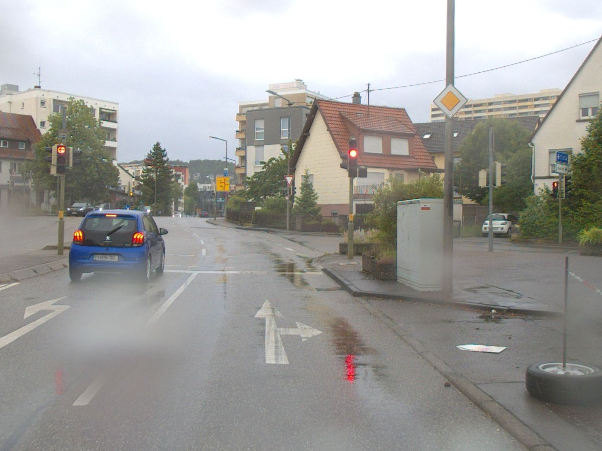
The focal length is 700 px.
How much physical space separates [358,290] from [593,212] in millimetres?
26284

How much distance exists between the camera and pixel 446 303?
11.1m

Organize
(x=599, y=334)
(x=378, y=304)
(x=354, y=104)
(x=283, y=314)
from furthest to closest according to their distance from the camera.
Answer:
(x=354, y=104)
(x=378, y=304)
(x=283, y=314)
(x=599, y=334)

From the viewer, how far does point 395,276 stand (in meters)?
13.9

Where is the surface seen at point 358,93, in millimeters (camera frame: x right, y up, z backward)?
(4354, 9628, -53351)

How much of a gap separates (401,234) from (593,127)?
2641cm

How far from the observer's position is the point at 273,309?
10630 millimetres

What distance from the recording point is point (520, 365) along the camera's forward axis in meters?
6.77

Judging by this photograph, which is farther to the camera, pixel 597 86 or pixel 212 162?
pixel 212 162

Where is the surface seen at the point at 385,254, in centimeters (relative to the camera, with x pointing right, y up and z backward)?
(174, -56, -1447)

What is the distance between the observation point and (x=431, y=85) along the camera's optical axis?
11753mm

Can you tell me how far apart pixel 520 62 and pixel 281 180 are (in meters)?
45.4

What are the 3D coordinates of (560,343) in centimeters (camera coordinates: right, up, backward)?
(286, -124, -784)

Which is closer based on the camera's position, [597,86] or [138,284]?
[138,284]

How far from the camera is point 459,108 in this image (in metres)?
11.7

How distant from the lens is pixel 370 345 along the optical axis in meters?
8.02

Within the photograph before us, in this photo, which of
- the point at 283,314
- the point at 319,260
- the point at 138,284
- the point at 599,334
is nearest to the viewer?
the point at 599,334

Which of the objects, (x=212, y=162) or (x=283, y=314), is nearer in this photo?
(x=283, y=314)

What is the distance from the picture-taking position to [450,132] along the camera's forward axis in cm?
7290

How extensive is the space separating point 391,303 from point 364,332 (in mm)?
2586

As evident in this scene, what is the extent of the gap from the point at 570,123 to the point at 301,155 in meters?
21.0

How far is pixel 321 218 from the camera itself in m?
45.7

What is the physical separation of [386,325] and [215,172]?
6882 centimetres
